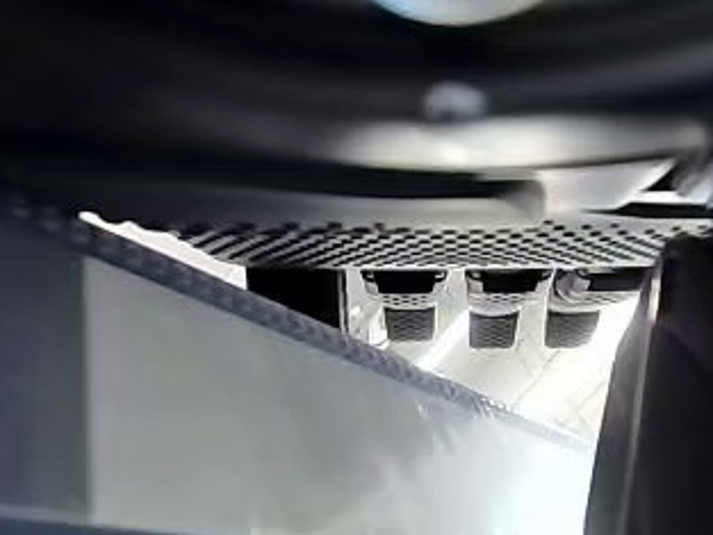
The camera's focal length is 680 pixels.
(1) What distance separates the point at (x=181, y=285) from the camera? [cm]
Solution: 7.2 centimeters
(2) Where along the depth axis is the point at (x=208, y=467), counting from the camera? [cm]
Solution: 6.1 centimeters
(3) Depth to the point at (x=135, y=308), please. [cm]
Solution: 6.6 centimeters
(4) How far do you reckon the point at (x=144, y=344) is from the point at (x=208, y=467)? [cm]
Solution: 1.3 centimeters
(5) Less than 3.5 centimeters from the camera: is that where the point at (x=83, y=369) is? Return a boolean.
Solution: false
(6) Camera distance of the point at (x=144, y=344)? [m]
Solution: 0.064 meters
